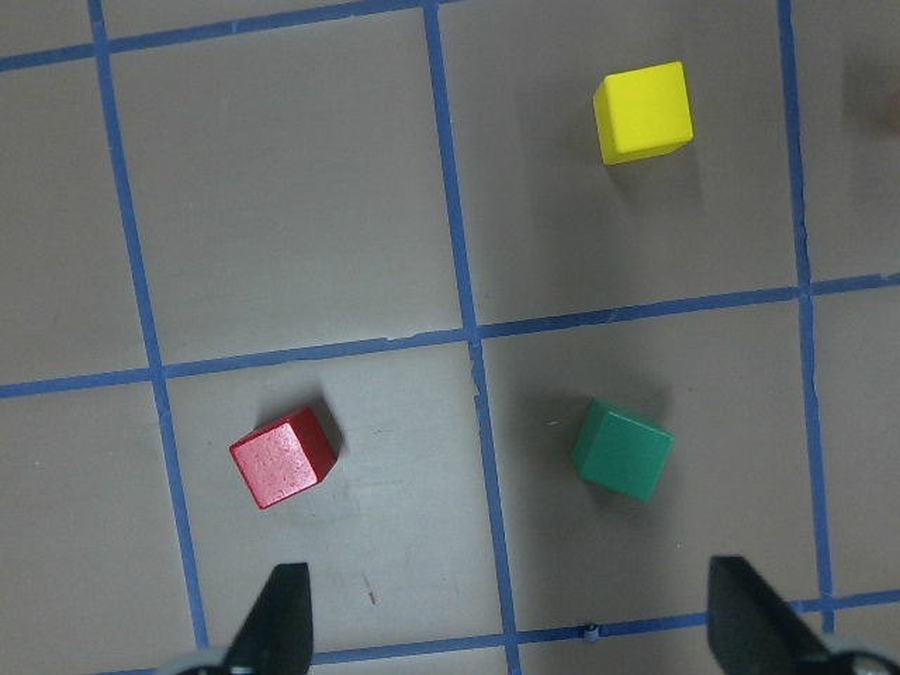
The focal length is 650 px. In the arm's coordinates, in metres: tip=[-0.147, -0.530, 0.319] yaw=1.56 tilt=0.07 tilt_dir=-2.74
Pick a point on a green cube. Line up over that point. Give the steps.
Green cube: pixel (620, 453)
Where the gripper would land: (486, 394)
Offset right in the image ≈ 0.088 m
Offset up in the image ≈ -0.035 m
Image right, in the arm's axes = (cos(yaw), sin(yaw)) = (cos(1.56), sin(1.56)) = (0.011, 1.000)
Image up, in the arm's axes = (-sin(yaw), cos(yaw)) = (-1.000, 0.011)
Move = offset right · image right + offset up · image up = 0.088 · (0.011, 1.000) + (-0.035) · (-1.000, 0.011) = (0.036, 0.088) m
Target = tip + move = (-0.147, -0.530) + (0.036, 0.088) = (-0.111, -0.442) m
Distance to move = √(0.036² + 0.088²) = 0.095 m
Lined up to begin with (within 0.02 m)? 0.095 ≥ 0.02, so no
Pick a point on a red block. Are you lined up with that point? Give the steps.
Red block: pixel (286, 457)
Where the gripper would land: (486, 394)
Offset right in the image ≈ -0.138 m
Offset up in the image ≈ -0.035 m
Image right, in the arm's axes = (cos(yaw), sin(yaw)) = (cos(1.56), sin(1.56)) = (0.011, 1.000)
Image up, in the arm's axes = (-sin(yaw), cos(yaw)) = (-1.000, 0.011)
Move = offset right · image right + offset up · image up = -0.138 · (0.011, 1.000) + (-0.035) · (-1.000, 0.011) = (0.033, -0.138) m
Target = tip + move = (-0.147, -0.530) + (0.033, -0.138) = (-0.114, -0.668) m
Distance to move = √(0.033² + (-0.138)²) = 0.142 m
Lined up (within 0.02 m)? 0.142 ≥ 0.02, so no
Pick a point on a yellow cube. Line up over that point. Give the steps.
Yellow cube: pixel (641, 108)
Where the gripper would land: (486, 394)
Offset right in the image ≈ 0.102 m
Offset up in the image ≈ 0.189 m
Image right, in the arm's axes = (cos(yaw), sin(yaw)) = (cos(1.56), sin(1.56)) = (0.011, 1.000)
Image up, in the arm's axes = (-sin(yaw), cos(yaw)) = (-1.000, 0.011)
Move = offset right · image right + offset up · image up = 0.102 · (0.011, 1.000) + 0.189 · (-1.000, 0.011) = (-0.188, 0.104) m
Target = tip + move = (-0.147, -0.530) + (-0.188, 0.104) = (-0.335, -0.426) m
Distance to move = √((-0.188)² + 0.104²) = 0.215 m
Lined up to begin with (within 0.02 m)? 0.215 ≥ 0.02, so no
